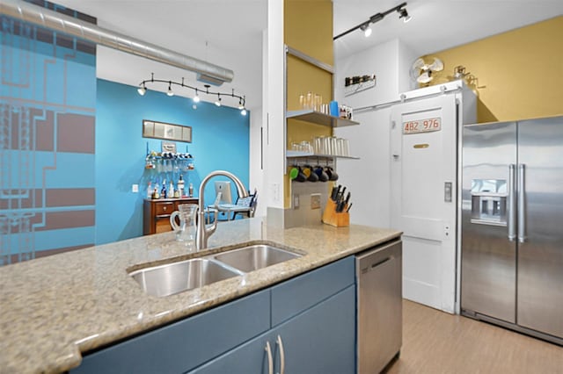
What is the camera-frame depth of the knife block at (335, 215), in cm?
218.0
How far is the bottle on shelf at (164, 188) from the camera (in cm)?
528.9
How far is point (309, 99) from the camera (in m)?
2.13
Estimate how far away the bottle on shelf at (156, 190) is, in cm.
513.7
